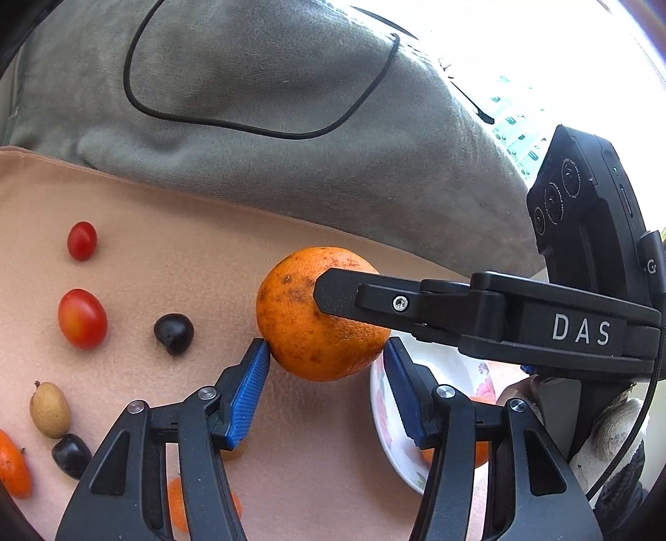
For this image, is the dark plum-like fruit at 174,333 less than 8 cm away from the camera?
no

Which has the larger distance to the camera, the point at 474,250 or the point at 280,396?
the point at 474,250

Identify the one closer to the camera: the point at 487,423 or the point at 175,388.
the point at 487,423

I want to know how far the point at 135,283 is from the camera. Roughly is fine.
13 cm

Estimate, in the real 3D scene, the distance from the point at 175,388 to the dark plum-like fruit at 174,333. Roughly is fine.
3 cm

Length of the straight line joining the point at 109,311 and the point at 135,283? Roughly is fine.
3 cm

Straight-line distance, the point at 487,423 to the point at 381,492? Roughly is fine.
13 cm

